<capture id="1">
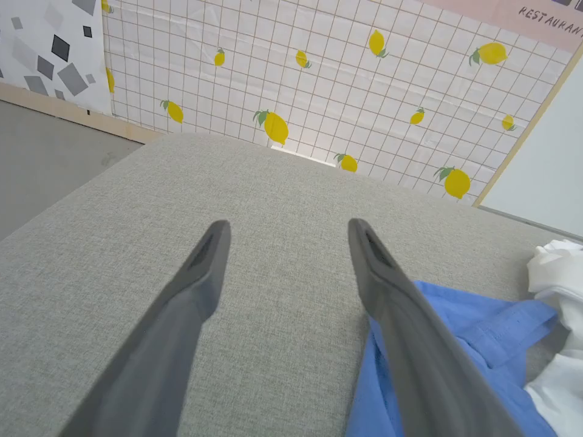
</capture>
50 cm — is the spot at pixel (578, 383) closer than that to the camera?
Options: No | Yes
Yes

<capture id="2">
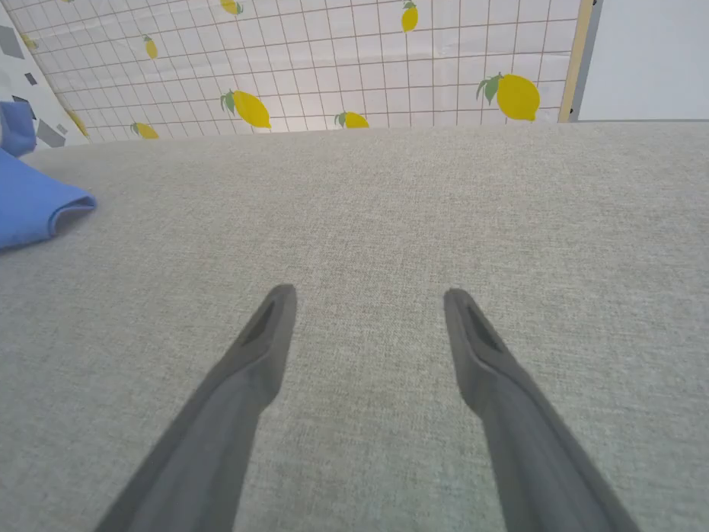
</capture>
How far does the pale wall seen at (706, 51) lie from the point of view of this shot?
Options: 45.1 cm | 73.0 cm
73.0 cm

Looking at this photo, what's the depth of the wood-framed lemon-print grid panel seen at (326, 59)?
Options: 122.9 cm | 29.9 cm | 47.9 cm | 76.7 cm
76.7 cm

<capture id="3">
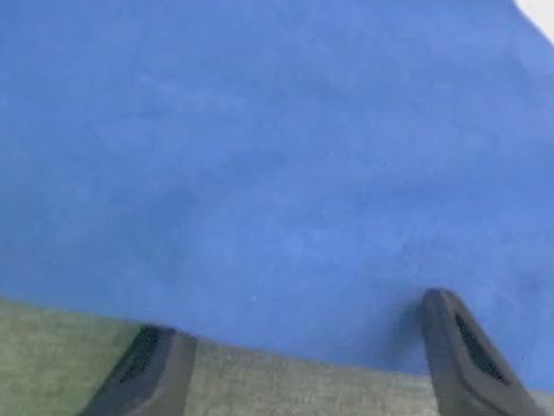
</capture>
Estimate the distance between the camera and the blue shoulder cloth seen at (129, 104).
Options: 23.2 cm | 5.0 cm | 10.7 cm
10.7 cm

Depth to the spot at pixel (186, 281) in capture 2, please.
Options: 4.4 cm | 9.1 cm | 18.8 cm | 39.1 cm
18.8 cm

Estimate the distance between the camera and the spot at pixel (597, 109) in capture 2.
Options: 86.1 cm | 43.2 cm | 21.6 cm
86.1 cm

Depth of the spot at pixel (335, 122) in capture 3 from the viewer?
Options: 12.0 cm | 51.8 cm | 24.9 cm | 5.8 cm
12.0 cm

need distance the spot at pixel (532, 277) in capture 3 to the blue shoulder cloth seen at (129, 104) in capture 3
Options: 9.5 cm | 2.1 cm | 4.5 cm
9.5 cm

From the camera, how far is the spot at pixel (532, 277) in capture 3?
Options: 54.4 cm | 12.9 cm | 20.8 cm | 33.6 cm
12.9 cm

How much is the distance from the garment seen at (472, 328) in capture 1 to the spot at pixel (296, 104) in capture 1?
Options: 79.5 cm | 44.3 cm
79.5 cm

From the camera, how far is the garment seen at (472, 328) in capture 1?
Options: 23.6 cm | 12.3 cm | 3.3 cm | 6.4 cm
23.6 cm

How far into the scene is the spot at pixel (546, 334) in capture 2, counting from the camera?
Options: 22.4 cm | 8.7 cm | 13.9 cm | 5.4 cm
13.9 cm

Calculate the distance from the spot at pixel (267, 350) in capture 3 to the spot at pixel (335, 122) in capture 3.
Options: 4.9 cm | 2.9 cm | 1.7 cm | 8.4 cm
4.9 cm

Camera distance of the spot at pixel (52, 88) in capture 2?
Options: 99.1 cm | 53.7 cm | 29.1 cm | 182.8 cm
99.1 cm

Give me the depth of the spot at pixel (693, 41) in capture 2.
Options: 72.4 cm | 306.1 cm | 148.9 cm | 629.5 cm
72.4 cm

